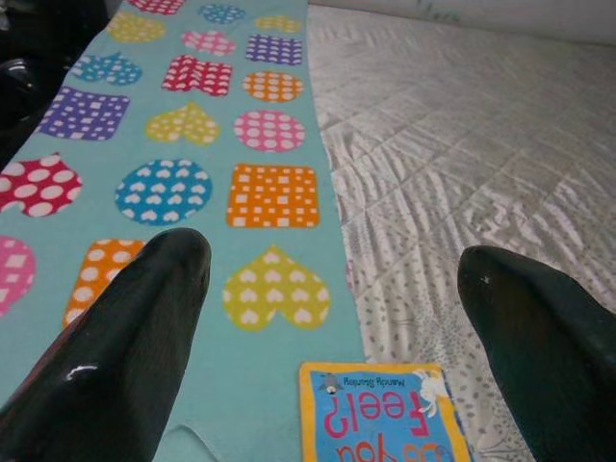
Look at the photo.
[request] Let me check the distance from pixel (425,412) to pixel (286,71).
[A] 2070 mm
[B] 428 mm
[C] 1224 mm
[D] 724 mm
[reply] [D]
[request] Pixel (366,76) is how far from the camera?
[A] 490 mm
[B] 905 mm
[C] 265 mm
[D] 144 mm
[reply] [B]
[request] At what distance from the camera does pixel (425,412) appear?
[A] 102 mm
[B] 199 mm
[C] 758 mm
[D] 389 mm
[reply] [D]
